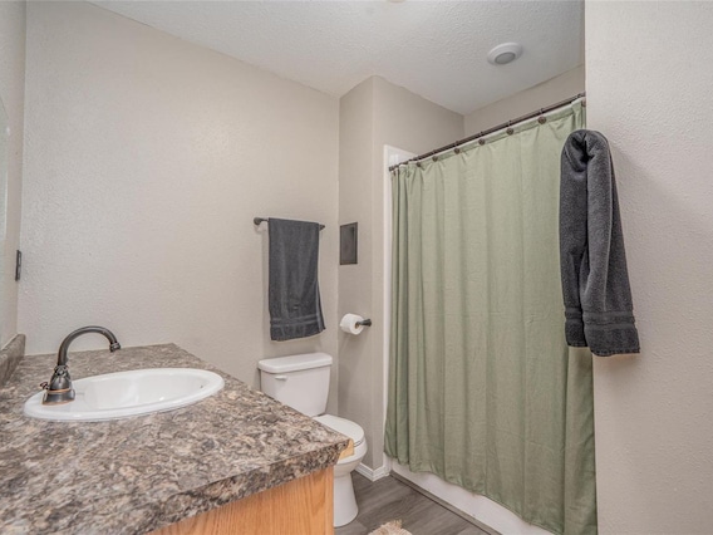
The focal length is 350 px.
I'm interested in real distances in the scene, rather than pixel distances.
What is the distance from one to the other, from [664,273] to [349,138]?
1.84 metres

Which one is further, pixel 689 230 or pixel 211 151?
pixel 211 151

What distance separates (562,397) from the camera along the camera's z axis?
140cm

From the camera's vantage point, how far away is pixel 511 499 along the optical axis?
1561mm

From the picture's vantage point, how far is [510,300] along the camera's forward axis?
1.59m

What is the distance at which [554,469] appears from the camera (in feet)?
4.67

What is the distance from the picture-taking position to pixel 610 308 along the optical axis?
1.06 m

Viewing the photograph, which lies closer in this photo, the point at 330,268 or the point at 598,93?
the point at 598,93

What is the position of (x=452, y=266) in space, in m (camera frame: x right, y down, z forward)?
(0.50, 0.00, 1.84)

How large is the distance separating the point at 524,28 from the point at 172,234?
207 centimetres

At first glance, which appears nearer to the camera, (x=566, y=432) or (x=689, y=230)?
(x=689, y=230)

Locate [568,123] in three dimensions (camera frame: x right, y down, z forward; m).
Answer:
(0.84, -0.57, 1.41)

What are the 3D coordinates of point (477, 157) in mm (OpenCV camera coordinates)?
(595, -540, 1740)

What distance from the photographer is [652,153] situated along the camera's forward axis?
1.05 meters

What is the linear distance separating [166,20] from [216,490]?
2086 millimetres

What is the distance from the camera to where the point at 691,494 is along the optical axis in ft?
3.15

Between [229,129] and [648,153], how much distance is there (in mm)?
1876

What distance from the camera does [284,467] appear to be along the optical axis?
0.60 m

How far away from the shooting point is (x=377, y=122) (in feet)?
7.14

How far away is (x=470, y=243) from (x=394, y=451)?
4.25 ft

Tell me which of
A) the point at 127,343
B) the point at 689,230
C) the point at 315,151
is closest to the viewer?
the point at 689,230

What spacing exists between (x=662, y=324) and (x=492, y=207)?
2.70ft

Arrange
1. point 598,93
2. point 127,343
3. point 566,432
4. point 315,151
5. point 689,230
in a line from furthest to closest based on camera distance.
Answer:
point 315,151
point 127,343
point 566,432
point 598,93
point 689,230
